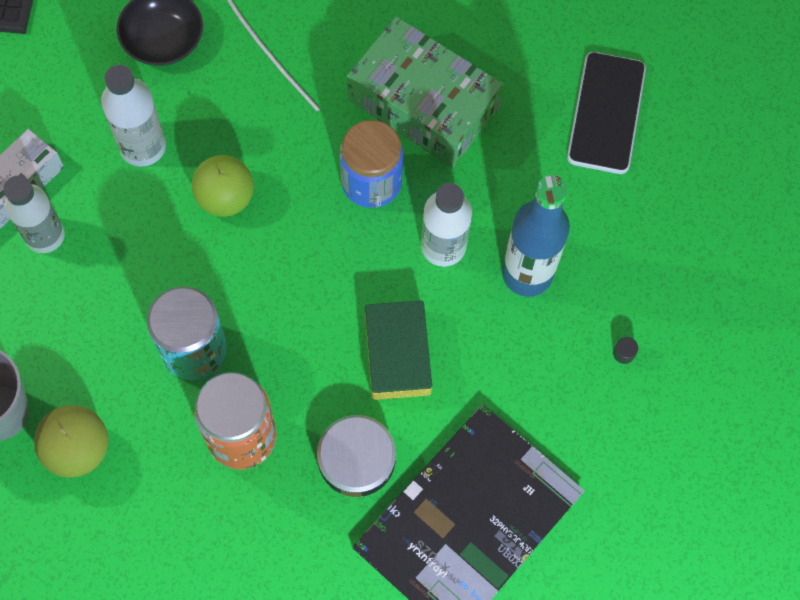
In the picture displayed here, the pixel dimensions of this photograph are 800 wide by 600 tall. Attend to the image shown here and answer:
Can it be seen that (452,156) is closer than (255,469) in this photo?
No

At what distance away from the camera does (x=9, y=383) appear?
1507 mm

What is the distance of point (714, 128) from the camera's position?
165.1cm

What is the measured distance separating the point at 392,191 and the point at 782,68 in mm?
514

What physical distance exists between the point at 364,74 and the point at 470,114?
0.437 feet

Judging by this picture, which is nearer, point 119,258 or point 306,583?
point 306,583

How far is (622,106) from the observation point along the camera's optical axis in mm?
1649

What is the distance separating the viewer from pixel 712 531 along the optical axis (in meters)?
1.482

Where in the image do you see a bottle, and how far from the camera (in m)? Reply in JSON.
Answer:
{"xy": [537, 239], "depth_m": 1.429}

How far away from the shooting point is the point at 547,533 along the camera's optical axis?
1.464 metres

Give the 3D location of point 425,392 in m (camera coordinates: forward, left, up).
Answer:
(1.515, -0.028, -0.102)

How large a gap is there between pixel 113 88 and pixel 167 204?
0.179 metres

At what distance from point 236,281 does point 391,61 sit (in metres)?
0.315

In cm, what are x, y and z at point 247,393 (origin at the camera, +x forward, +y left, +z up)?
(139.4, 15.5, -9.5)

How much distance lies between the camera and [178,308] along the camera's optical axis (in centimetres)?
144.2

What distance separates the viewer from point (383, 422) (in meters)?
1.517

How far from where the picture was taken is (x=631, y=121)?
1.643 meters
